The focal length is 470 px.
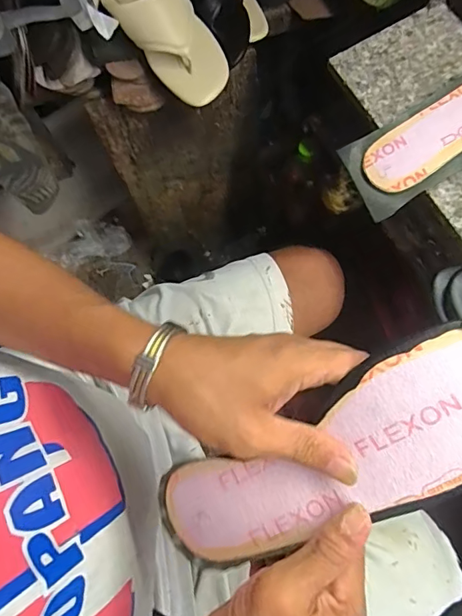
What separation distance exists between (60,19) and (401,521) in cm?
67.6

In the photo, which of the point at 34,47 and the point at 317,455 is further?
the point at 34,47

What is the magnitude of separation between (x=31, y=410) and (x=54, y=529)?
0.258ft

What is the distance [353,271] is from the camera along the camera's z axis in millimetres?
920

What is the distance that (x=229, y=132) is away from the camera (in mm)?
752

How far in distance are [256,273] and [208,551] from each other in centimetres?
29.0

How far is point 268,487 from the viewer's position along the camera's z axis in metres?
0.32

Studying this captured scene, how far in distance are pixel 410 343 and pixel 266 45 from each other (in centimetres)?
97.7

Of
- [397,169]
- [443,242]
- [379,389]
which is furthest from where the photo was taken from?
[443,242]

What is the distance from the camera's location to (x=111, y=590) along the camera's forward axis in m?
0.35

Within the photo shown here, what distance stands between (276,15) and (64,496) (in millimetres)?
647

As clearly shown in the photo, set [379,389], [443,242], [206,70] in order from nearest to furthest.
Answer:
[379,389] → [443,242] → [206,70]

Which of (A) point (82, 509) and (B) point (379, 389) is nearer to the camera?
(B) point (379, 389)

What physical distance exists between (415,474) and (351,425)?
1.83 inches

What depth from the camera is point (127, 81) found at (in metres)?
0.57

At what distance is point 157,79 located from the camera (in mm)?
574

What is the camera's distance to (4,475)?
0.30m

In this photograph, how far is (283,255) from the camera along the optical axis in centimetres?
55.4

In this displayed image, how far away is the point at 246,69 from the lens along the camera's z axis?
0.64 meters

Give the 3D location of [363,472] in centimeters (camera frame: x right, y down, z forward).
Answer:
(8.4, 10.0, 30.0)

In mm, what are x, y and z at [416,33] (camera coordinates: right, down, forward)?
(204, -302, 474)

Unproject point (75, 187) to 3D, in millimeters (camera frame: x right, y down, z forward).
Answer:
(-350, -280, 1057)
